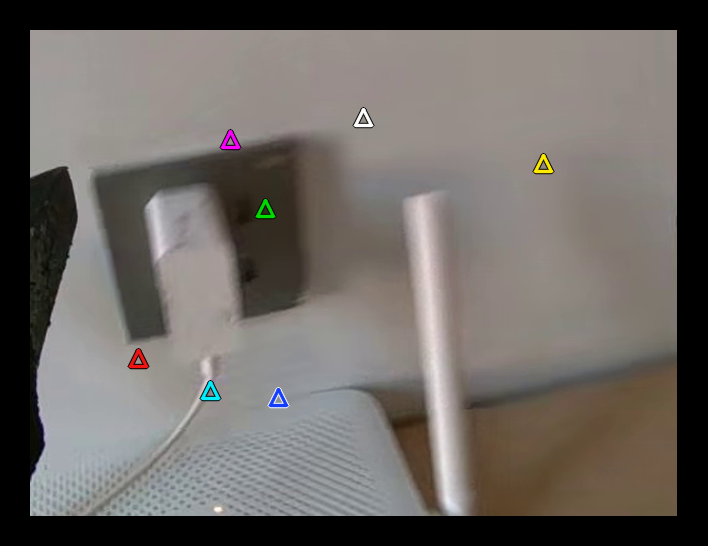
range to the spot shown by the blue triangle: 43.9 cm
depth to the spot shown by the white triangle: 35.4 cm
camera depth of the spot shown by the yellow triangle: 39.9 cm
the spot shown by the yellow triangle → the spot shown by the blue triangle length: 18.3 cm
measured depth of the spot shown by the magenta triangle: 34.0 cm
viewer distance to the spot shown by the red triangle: 38.5 cm
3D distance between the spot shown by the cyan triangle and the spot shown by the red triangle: 4.9 cm
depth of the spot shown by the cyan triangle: 41.9 cm
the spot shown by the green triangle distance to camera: 36.0 cm
